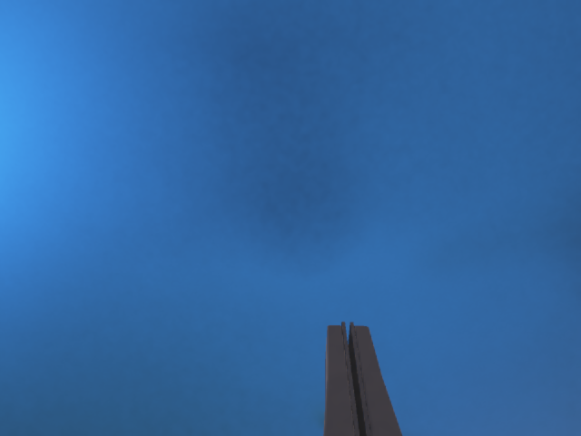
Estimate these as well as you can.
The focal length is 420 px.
**Question:** Compute the norm of the vector from the surface at 12,115 to the surface at 238,346. Answer in millimetres. Answer in JSON.
**Answer:** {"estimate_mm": 73}

**Question:** What is the distance between the surface at 164,121 and the surface at 523,407, measured point to point in millimetres? Answer in JSON.
**Answer:** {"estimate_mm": 138}

**Question:** Find which of the surface at 164,121 and the surface at 523,407 lies farther from the camera. Answer in JSON.
**Answer:** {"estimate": "surface at 523,407"}

